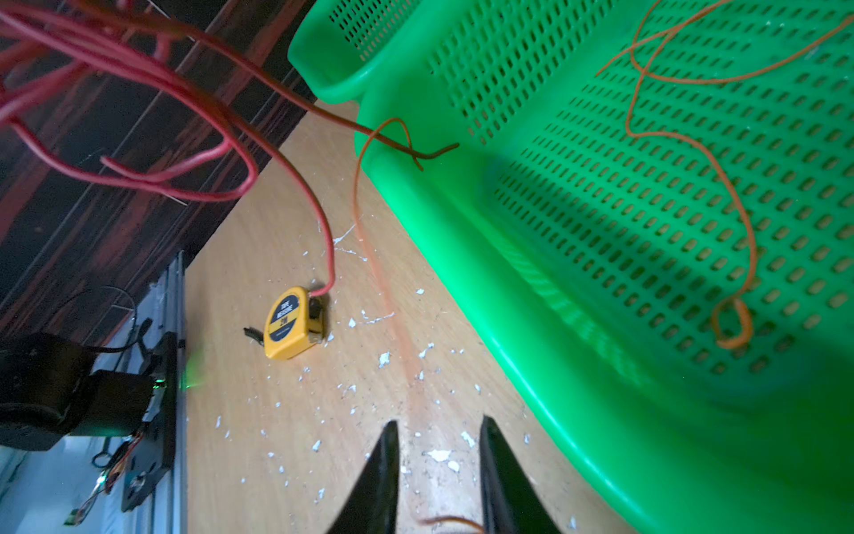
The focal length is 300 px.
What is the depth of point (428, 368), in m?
0.197
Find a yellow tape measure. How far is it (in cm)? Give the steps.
Position in the image: (295, 319)
Edge pixels: (293, 288), (293, 356)
Size in the image = 356 - 288 = 68 px
Physical size: about 5.9 cm
Distance = focal length * physical size / size in the image = 300 * 5.9 / 68 = 26.0 cm
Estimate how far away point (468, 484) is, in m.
0.157
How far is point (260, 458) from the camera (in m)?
0.247
